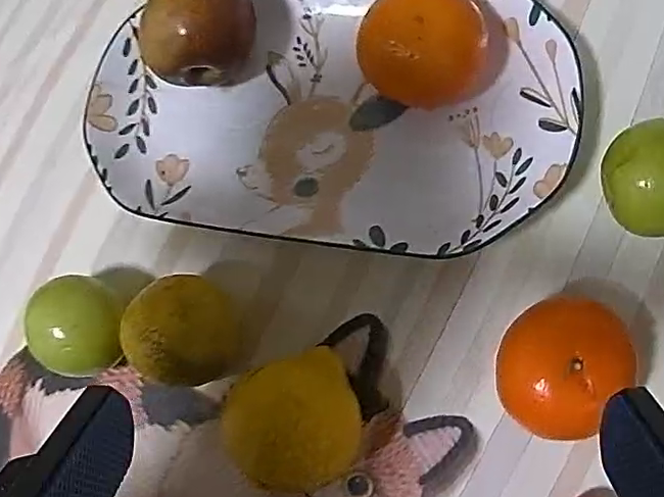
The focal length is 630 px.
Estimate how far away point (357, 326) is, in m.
0.31
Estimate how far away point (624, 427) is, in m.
0.10
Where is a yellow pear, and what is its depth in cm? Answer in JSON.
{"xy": [293, 420], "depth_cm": 25.0}
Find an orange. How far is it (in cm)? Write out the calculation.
Position in the image: (421, 43)
Opposite edges: (357, 44), (486, 44)
Size in pixels = 486 - 357 = 129 px
True size ≈ 6.2 cm
Distance from the camera = focal length × true size / size in pixels = 630 × 6.2 / 129 = 30.3 cm
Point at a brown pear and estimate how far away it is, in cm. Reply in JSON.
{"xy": [198, 28], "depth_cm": 30.3}
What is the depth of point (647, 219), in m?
0.26
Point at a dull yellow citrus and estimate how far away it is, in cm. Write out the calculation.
Position in the image: (178, 329)
Opposite edges: (182, 275), (182, 386)
Size in pixels = 386 - 275 = 111 px
True size ≈ 5.2 cm
Distance from the camera = focal length × true size / size in pixels = 630 × 5.2 / 111 = 29.5 cm
